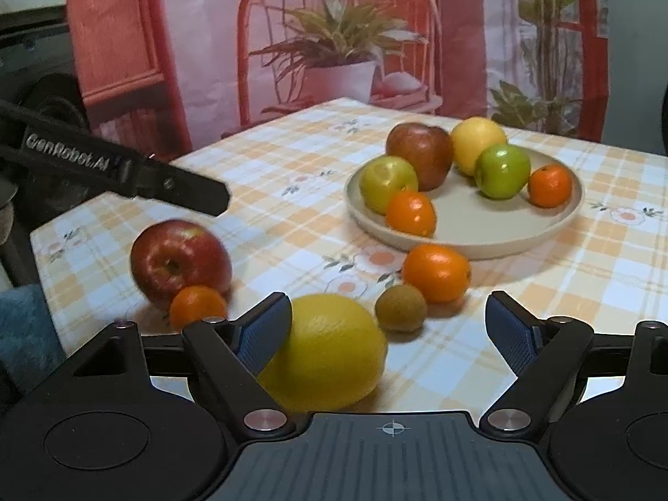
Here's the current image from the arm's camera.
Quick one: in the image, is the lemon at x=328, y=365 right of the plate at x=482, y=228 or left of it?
Left.
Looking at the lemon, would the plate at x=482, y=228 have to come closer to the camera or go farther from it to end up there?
Closer.
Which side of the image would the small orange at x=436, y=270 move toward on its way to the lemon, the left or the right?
Left.
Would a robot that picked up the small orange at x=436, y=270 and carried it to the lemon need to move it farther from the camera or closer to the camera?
Closer.
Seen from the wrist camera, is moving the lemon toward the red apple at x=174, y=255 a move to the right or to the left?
Left.
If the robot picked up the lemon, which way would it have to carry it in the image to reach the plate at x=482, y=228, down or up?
Up.
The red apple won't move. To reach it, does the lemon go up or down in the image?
Up.
